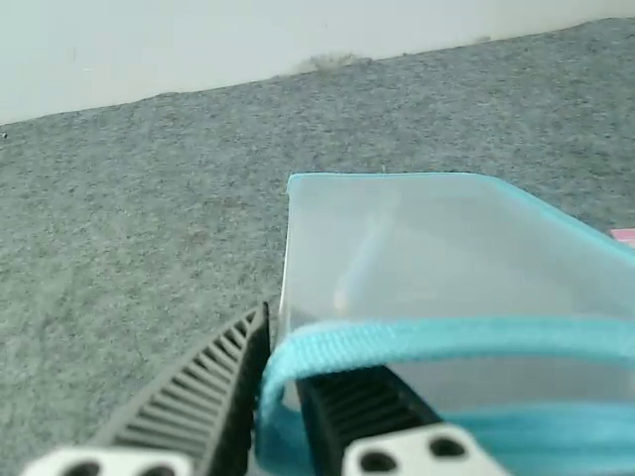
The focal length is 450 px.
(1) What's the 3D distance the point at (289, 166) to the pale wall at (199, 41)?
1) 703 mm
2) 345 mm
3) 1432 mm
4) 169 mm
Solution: 4)
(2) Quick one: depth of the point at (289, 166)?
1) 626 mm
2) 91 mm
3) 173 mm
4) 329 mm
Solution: 4)
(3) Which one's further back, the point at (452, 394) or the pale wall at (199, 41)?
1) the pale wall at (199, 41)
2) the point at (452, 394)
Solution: 1)
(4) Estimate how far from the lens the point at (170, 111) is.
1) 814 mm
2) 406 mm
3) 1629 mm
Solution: 2)
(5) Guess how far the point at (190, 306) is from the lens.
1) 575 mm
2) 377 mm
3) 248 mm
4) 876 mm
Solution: 3)
